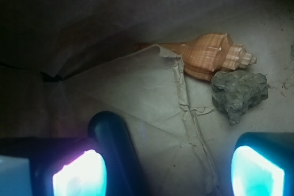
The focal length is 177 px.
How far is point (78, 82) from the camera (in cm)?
14.0
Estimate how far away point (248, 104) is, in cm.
10.7
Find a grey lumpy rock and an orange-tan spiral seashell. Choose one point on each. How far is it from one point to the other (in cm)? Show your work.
Grey lumpy rock: pixel (239, 93), depth: about 10.3 cm
Orange-tan spiral seashell: pixel (214, 55), depth: about 11.0 cm
Difference across the image: about 2.7 cm
Depth difference = 11.0 - 10.3 = 0.7 cm
Total distance = sqrt(difference across the image^2 + depth difference^2) = sqrt(2.7^2 + 0.7^2) = 2.8 cm
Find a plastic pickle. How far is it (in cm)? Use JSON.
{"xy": [118, 151], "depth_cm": 11.7}
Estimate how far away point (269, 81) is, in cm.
13.1
